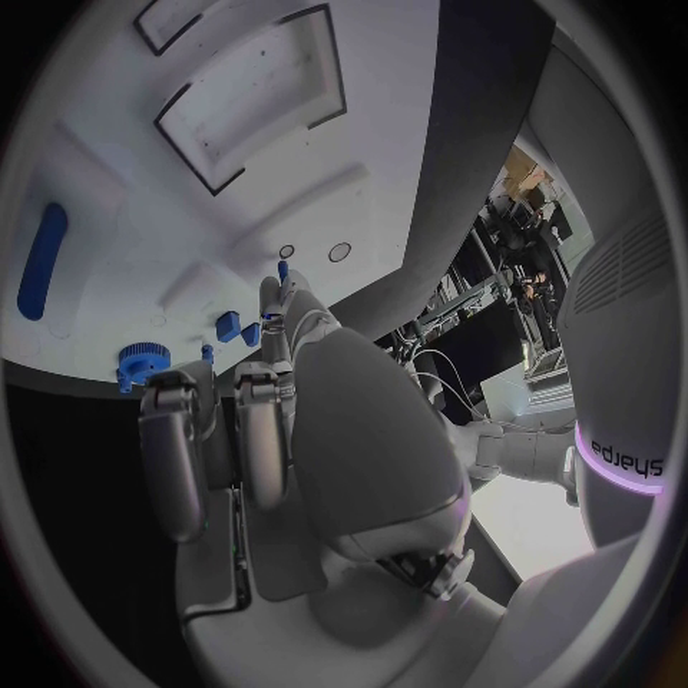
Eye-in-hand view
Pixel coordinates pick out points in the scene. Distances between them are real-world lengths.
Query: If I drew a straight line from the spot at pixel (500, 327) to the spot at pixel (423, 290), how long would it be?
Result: 99.0 cm
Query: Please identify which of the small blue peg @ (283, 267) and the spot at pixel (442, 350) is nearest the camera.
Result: the small blue peg @ (283, 267)
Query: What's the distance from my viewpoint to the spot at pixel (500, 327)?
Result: 96.5 cm
